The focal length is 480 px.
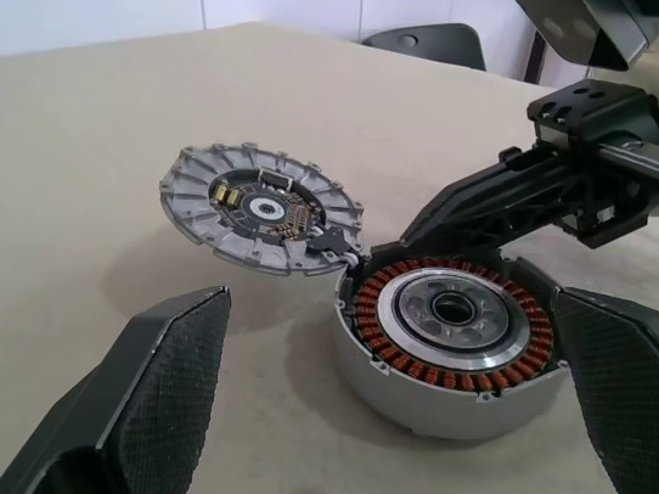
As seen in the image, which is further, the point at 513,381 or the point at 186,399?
the point at 513,381

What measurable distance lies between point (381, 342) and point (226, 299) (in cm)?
8.1

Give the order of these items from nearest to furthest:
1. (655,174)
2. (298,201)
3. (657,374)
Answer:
(657,374)
(655,174)
(298,201)

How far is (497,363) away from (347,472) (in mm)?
63

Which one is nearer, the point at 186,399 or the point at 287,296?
the point at 186,399

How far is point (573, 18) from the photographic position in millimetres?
157

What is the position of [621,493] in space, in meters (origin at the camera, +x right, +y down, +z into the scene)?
(0.047, 0.040, 0.073)

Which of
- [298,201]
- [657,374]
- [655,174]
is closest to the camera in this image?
[657,374]

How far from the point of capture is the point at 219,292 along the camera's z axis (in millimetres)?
97

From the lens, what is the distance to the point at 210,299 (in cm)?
9.3

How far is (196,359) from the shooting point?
8.3 centimetres

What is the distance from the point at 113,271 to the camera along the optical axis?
0.242 m

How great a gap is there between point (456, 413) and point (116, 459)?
0.121 m

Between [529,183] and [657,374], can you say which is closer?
[657,374]

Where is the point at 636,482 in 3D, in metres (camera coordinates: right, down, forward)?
(0.047, 0.036, 0.069)

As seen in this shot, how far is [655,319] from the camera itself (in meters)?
0.072

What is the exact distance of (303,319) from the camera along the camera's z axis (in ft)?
0.706

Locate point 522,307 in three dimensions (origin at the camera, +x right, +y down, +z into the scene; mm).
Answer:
(75, 24, 182)

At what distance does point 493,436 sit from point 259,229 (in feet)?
0.393

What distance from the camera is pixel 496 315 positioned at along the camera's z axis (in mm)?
179

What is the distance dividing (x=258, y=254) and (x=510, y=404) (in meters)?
0.106

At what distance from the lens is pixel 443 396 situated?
150mm
